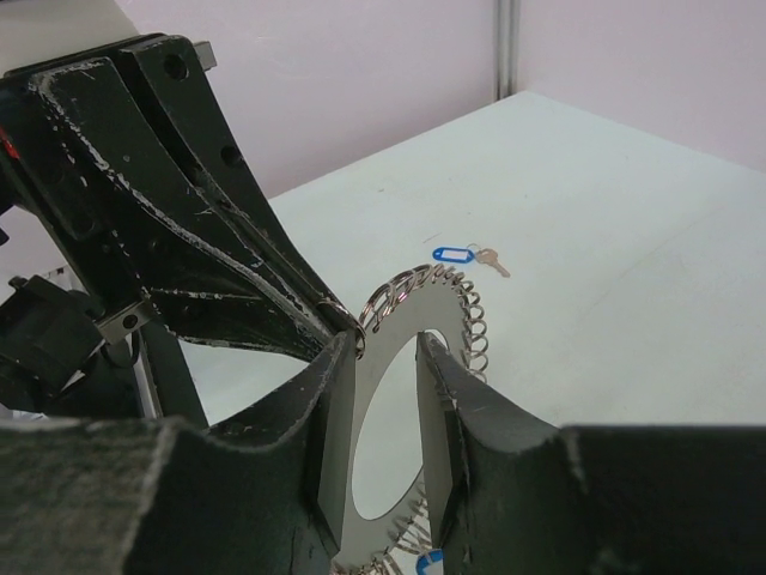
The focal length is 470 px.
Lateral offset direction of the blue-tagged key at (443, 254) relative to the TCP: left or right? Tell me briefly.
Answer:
The blue-tagged key at (443, 254) is positioned to the gripper's right.
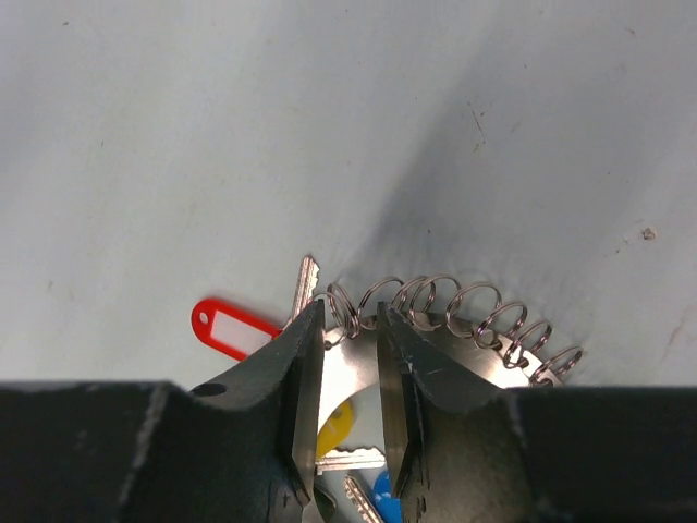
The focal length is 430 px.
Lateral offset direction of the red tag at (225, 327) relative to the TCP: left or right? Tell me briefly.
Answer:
The red tag at (225, 327) is positioned to the gripper's left.
